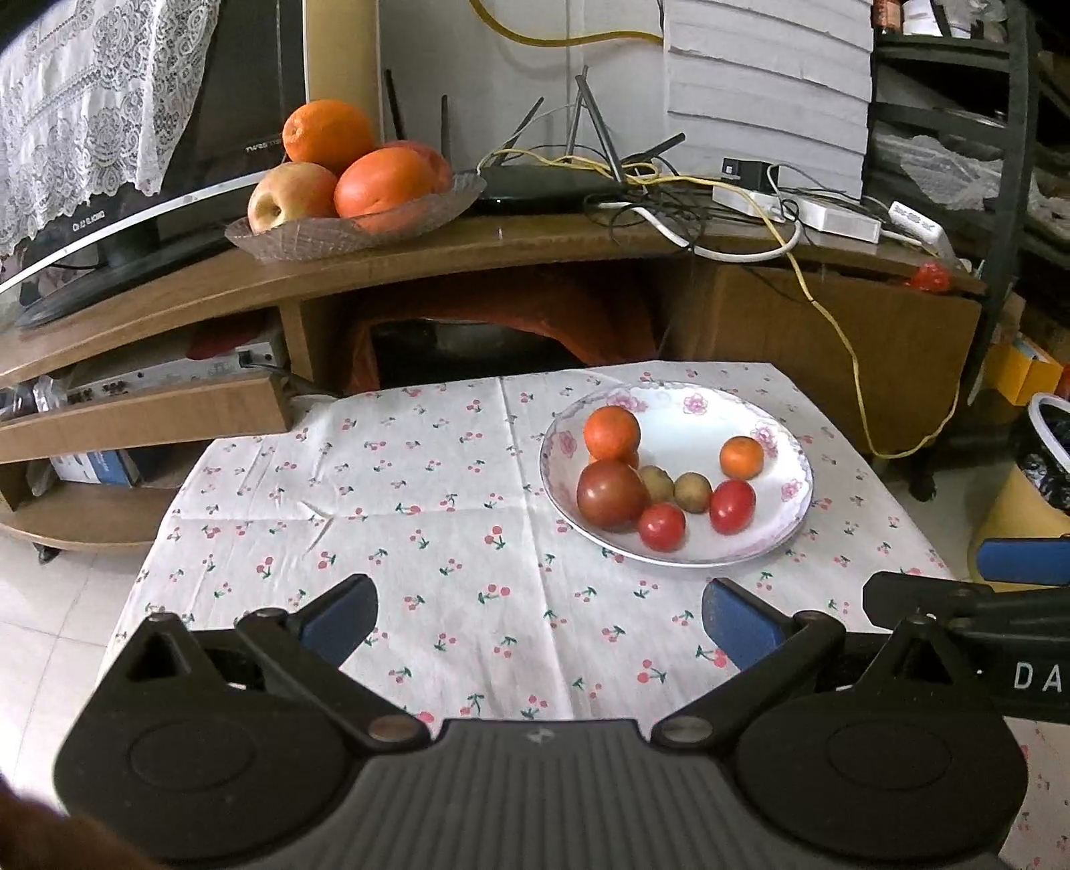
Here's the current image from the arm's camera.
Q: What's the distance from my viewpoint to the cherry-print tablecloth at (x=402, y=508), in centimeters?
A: I'd say 33.6 centimeters.
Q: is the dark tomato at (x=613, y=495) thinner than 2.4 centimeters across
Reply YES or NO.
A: NO
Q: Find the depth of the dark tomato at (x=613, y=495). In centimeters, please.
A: Somewhere near 28.1 centimeters.
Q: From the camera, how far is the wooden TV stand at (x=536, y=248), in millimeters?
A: Roughly 388 millimeters.
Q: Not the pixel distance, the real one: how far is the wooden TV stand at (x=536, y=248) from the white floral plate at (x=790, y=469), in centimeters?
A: They're about 26.4 centimeters apart.
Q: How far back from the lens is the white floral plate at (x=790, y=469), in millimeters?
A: It's roughly 311 millimeters from the lens.
